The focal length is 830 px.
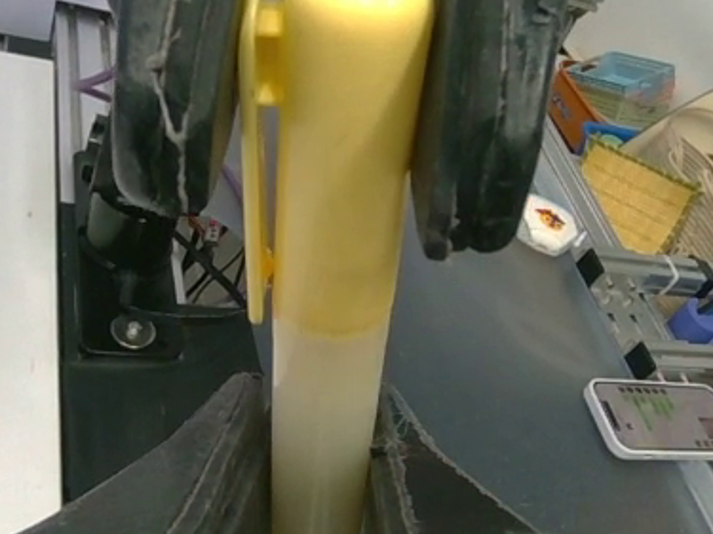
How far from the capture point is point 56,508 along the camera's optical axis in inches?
18.45

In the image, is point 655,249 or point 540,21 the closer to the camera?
point 540,21

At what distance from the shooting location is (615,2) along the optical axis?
121.81 inches

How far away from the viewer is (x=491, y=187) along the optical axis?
0.235 ft

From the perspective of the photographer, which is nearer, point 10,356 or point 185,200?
point 185,200

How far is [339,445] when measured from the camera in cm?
10.5

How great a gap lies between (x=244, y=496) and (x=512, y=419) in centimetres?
60.5

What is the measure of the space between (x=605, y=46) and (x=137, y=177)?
3.289 m

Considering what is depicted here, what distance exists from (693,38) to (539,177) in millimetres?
2133

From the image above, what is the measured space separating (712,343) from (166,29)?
886 millimetres

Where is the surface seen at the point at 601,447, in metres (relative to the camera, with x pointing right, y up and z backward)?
(0.207, -0.153, -0.691)

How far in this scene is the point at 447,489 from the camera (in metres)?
0.090

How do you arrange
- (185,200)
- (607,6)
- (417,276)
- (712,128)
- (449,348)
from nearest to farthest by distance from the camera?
1. (185,200)
2. (449,348)
3. (417,276)
4. (712,128)
5. (607,6)

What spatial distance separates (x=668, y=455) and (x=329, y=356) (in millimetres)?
673

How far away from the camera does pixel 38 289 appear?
567mm

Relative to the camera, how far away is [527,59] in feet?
0.236

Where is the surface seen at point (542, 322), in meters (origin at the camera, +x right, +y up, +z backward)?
(0.175, -0.052, -0.774)

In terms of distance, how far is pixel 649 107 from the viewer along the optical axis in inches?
107.04

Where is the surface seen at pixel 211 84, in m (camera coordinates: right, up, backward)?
(-0.013, 0.016, -0.072)

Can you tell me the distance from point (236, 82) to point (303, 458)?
0.050m

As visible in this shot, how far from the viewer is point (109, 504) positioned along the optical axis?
8.2 centimetres

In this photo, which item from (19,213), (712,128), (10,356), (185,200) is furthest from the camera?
(712,128)

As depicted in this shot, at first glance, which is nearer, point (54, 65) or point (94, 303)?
point (94, 303)
